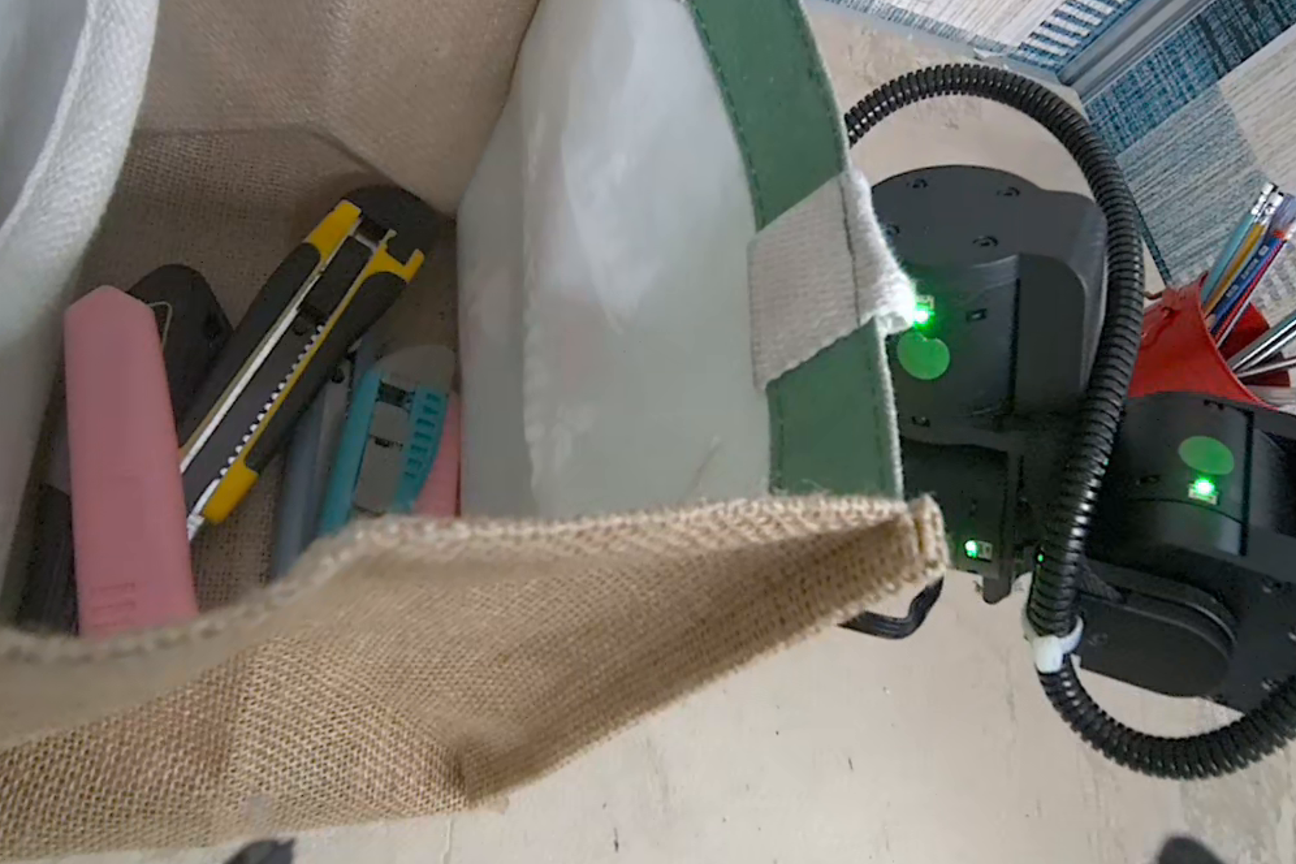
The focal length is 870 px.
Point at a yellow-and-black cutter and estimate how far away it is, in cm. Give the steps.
Pixel: (348, 271)
Edges: (182, 485), (406, 193)
Size in pixels = sqrt((406 - 182)^2 + (485 - 193)^2) = 368 px
Actual size ≈ 13.2 cm
Distance = focal length * actual size / size in pixels = 870 * 13.2 / 368 = 31.2 cm
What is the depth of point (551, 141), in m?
0.268
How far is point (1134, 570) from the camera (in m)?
0.245
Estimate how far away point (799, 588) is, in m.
0.151
